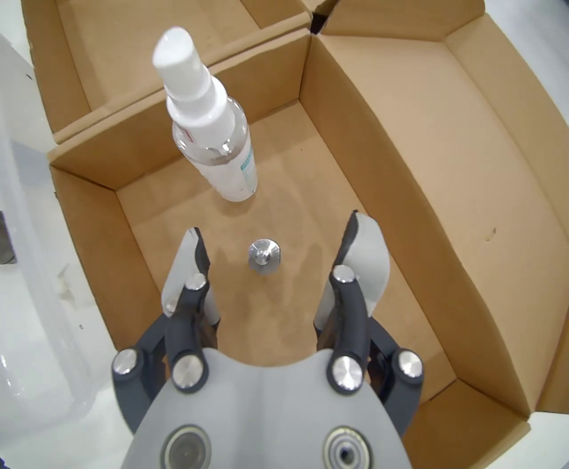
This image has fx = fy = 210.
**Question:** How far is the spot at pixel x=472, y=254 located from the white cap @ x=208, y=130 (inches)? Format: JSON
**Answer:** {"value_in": 6.9}

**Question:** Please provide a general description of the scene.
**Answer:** A two-fingered gripper is positioned above an open cardboard box on a white surface. Inside the box are a clear bottle with a white top and a small, round, shiny metallic object. Part of another cardboard box is visible at the upper left, and a translucent plastic container appears along the left edge.

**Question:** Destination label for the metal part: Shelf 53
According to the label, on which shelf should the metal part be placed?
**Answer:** The metal part should be placed on shelf 53.

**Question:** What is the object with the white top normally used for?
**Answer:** Spraying or dispensing liquid

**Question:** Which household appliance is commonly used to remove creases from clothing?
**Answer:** An iron

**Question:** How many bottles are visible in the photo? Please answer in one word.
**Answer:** One

